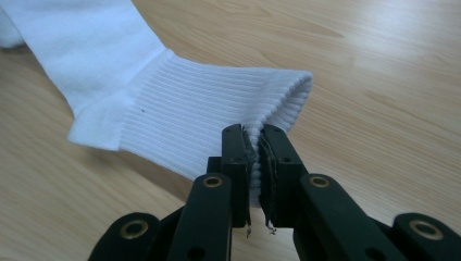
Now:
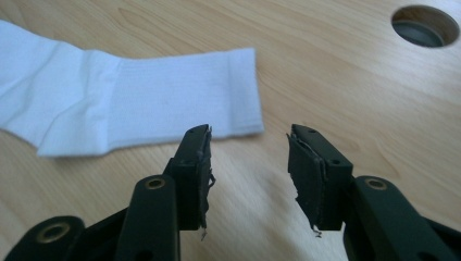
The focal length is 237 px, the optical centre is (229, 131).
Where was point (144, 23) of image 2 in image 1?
out of view
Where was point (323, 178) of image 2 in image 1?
on the gripper
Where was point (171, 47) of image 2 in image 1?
out of view
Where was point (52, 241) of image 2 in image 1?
on the gripper
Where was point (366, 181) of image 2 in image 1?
on the gripper
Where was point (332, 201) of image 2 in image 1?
on the gripper
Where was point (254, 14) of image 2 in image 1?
out of view
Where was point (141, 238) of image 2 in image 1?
on the gripper
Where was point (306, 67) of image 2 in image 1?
out of view
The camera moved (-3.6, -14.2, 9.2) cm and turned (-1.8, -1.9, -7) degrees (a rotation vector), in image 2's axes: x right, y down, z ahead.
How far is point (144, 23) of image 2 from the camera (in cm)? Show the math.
Same point in image 1: out of view, so can't triangulate
Depth ≈ 20.4 cm
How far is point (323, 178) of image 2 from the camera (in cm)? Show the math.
Same point in image 1: it moves with the camera, so can't triangulate
Depth ≈ 7.5 cm
